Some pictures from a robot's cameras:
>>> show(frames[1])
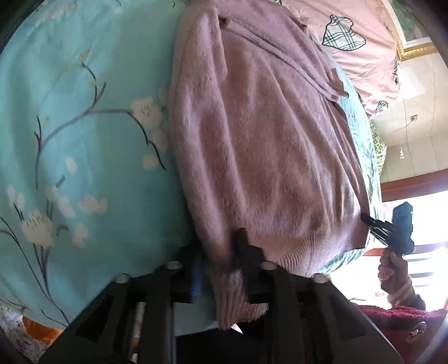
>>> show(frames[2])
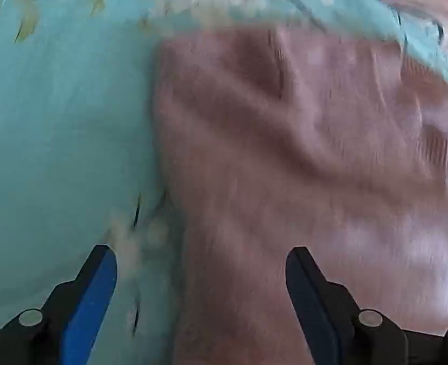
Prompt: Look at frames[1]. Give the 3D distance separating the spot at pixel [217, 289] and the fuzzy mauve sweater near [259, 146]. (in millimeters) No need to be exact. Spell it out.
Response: one hundred thirty-eight millimetres

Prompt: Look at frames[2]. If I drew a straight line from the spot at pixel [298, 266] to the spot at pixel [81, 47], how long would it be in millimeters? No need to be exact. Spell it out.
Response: one hundred ninety-three millimetres

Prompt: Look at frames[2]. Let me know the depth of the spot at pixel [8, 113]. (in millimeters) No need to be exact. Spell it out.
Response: one hundred seventy-eight millimetres

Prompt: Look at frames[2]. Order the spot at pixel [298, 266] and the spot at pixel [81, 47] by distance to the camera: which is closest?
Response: the spot at pixel [298, 266]

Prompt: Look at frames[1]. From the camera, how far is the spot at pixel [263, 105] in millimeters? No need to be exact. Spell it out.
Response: one hundred seventy-nine millimetres

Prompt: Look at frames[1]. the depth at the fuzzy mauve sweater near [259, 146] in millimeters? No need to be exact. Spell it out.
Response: one hundred sixty-nine millimetres

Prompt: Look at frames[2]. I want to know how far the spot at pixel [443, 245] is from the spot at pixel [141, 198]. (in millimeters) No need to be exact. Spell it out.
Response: two hundred thirty-two millimetres

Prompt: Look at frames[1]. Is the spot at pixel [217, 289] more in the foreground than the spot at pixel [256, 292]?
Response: no

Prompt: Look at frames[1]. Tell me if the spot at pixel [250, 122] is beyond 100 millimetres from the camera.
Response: yes

